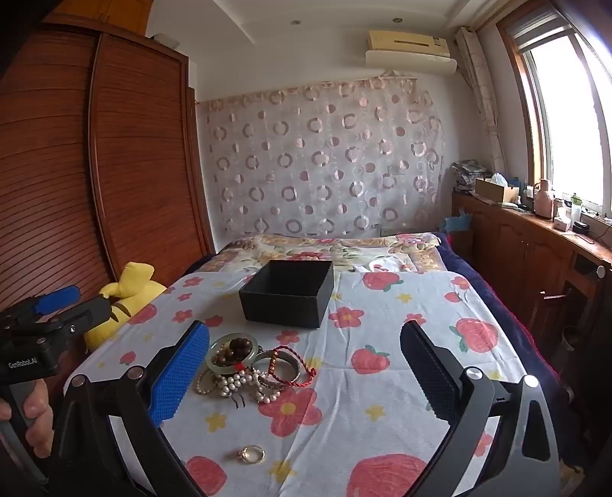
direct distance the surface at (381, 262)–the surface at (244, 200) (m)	1.61
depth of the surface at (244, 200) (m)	2.28
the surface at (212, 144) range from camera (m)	2.09
